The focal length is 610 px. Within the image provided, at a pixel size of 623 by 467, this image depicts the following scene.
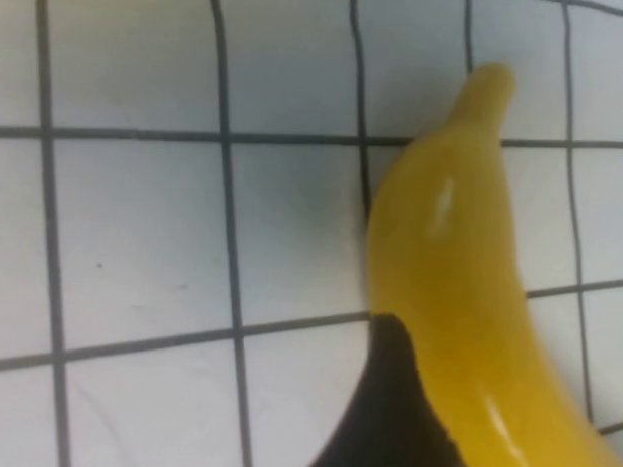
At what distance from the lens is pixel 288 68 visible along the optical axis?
20.0cm

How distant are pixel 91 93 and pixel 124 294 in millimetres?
55

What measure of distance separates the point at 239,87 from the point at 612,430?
0.698 ft

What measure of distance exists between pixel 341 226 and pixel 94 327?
0.084 m

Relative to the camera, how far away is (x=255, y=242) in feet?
0.614

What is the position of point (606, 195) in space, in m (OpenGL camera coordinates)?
(0.130, 0.017, -0.274)

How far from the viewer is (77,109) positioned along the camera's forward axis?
0.542 feet

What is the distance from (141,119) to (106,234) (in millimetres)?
35

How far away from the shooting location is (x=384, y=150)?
215mm

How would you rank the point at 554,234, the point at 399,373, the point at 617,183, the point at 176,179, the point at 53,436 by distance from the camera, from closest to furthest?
the point at 399,373 → the point at 53,436 → the point at 176,179 → the point at 554,234 → the point at 617,183

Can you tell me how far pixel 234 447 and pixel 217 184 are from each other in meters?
0.078

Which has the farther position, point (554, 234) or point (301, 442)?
point (554, 234)

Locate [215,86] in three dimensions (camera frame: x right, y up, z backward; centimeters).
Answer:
(-2.9, 4.4, -18.6)

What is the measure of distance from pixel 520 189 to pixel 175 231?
0.143 metres

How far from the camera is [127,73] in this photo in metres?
0.172

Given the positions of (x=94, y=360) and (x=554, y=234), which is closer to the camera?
(x=94, y=360)

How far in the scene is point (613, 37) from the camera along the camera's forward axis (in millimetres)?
285

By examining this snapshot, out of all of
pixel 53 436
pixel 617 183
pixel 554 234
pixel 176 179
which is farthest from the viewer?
pixel 617 183

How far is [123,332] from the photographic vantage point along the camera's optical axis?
165mm

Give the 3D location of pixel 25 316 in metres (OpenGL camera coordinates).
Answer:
(-0.072, -0.021, -0.154)

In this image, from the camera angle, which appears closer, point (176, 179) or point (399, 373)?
point (399, 373)

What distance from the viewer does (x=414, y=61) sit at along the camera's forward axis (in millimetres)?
226

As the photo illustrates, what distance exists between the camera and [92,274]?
6.41 inches
